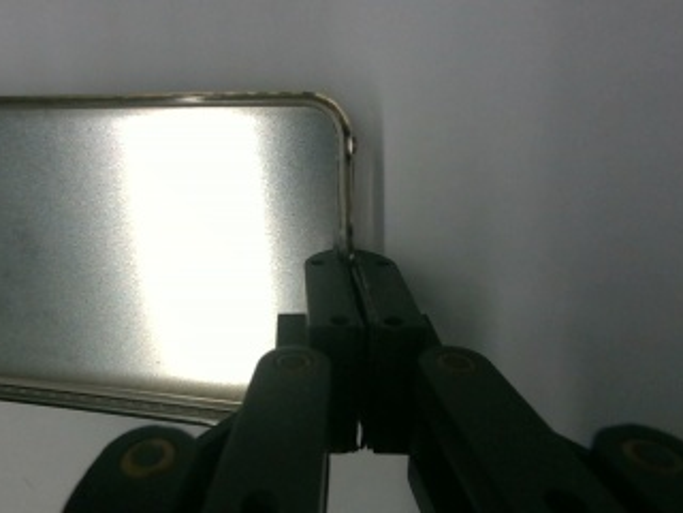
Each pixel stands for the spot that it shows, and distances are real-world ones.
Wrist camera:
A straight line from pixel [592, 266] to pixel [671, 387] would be 3.1 cm long.
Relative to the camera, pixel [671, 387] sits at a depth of 10.4 cm.
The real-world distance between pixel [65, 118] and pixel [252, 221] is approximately 5.0 cm.
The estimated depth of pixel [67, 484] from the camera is 15.2 cm.
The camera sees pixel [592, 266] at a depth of 10.3 cm.
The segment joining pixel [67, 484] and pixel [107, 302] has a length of 8.7 cm.
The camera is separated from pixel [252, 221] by 9.9 cm.
